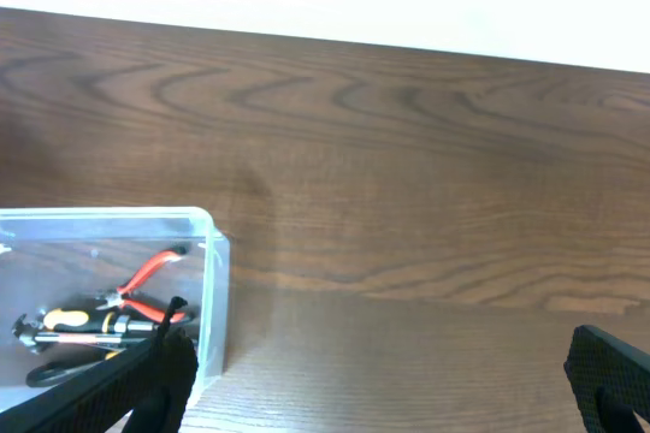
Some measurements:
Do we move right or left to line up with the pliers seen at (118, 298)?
left

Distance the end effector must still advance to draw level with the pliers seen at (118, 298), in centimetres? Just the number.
28.0

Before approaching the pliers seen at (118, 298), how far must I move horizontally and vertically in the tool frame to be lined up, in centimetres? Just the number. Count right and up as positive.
-29.2, -19.4

